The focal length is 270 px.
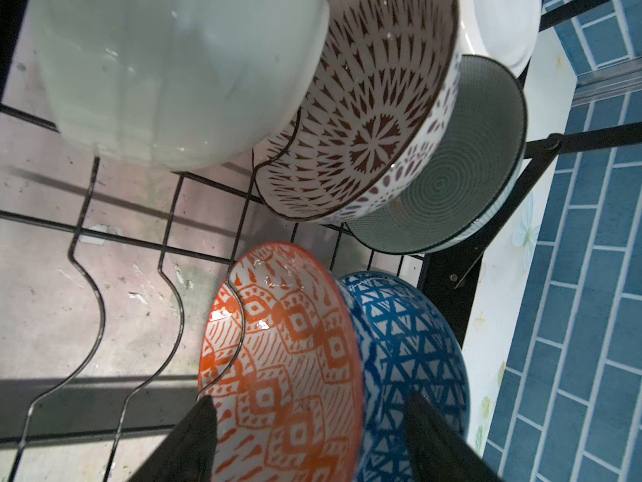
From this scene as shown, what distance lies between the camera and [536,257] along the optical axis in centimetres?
51.0

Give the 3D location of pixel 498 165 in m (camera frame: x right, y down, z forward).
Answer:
(0.092, -0.036, 0.149)

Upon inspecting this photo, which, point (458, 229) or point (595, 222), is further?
point (595, 222)

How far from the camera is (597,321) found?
0.427 m

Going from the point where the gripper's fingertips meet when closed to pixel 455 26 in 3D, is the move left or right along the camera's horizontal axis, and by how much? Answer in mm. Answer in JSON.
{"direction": "right", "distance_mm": 55}

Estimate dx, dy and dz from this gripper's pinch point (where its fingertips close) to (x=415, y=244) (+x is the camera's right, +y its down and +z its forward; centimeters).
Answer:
(6.1, -5.2, 7.2)

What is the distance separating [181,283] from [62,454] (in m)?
0.103

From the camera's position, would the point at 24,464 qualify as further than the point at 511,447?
No

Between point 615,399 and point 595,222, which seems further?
point 595,222

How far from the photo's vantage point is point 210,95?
0.076 metres

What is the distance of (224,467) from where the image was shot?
115 millimetres

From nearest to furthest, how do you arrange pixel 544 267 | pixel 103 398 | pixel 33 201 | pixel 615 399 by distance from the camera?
pixel 33 201 < pixel 103 398 < pixel 615 399 < pixel 544 267

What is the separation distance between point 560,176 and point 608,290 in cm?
19.8

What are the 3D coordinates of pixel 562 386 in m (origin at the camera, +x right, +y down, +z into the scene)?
(0.369, 0.209, 0.433)

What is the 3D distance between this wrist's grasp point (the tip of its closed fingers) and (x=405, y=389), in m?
0.050

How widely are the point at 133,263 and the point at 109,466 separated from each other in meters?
0.113

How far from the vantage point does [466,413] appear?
12.5 cm

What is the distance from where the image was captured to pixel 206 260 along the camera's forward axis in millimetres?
167

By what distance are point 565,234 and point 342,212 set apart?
1.779 ft

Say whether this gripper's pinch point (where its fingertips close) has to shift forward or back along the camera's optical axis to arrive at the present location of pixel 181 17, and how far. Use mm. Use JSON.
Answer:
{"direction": "back", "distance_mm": 32}

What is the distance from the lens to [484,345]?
0.393 meters

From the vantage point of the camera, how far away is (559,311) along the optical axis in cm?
46.2

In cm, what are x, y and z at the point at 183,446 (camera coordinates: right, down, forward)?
(-3.6, 5.0, 6.7)

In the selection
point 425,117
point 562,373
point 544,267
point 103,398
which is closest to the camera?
point 425,117

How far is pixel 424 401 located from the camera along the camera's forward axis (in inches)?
3.40

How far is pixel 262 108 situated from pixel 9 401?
0.180m

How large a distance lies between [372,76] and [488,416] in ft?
1.580
